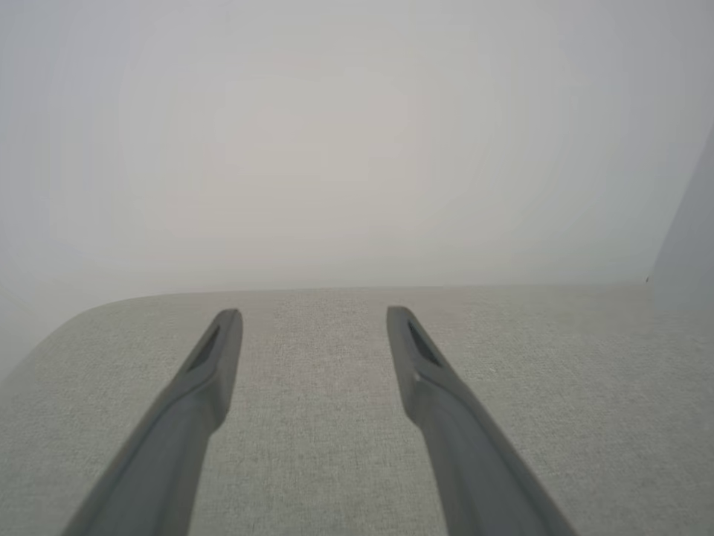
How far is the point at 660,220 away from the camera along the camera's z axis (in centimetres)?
71.6

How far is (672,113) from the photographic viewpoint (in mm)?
622

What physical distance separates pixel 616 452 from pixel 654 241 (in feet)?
2.123

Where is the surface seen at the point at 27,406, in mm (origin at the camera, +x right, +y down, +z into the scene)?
(-279, 119, 279)

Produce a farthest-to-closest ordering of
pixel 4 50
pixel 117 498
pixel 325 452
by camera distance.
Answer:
pixel 4 50 → pixel 325 452 → pixel 117 498

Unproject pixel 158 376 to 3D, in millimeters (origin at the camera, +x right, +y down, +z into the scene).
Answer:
(-173, 95, 306)

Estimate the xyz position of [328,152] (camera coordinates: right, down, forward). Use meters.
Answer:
(-0.046, -0.183, 0.578)

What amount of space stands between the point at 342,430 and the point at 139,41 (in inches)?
21.93

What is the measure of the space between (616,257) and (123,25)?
916 mm

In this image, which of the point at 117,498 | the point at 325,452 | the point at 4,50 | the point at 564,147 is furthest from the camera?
the point at 564,147

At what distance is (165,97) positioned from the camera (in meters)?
0.504

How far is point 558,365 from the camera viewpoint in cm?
32.9

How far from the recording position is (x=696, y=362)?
341 mm

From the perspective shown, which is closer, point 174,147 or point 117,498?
point 117,498

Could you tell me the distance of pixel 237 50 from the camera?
19.23 inches

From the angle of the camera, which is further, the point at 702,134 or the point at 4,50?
the point at 702,134

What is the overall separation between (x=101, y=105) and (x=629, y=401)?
2.313 feet

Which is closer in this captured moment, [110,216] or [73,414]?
[73,414]

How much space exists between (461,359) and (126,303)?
408 mm

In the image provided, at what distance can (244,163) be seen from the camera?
56.7 cm

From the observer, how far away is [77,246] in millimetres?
592

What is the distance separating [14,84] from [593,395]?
31.03 inches

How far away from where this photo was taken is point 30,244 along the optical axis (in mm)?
578
